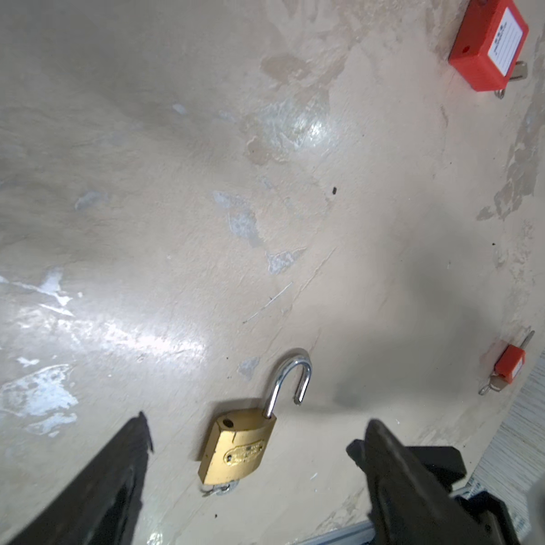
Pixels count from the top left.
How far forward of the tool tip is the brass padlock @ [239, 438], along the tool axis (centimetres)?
6.7cm.
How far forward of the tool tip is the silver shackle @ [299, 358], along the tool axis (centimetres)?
11.1cm.
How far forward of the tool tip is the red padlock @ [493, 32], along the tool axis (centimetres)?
17.0cm.
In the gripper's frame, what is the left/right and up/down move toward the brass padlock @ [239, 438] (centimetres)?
Left: 1.0cm / down: 9.4cm.
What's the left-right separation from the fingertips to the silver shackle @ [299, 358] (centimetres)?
Right: 3.4cm.
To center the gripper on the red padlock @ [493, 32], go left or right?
Right.
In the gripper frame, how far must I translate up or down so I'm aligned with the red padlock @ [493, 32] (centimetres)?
Up: 12.3cm.
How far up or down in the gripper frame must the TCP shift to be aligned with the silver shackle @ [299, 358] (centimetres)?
Down: 7.3cm.
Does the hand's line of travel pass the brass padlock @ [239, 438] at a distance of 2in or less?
No.
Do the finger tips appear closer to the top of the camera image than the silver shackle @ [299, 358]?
No.
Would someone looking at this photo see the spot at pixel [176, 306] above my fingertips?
Yes.
